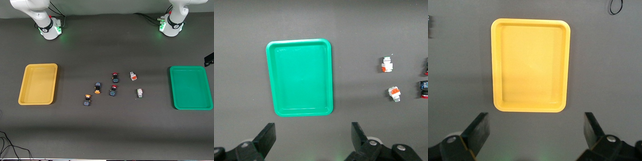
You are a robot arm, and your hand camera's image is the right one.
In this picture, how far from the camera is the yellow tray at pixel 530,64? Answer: 59.3 centimetres
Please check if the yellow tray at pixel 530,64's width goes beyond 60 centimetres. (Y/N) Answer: N
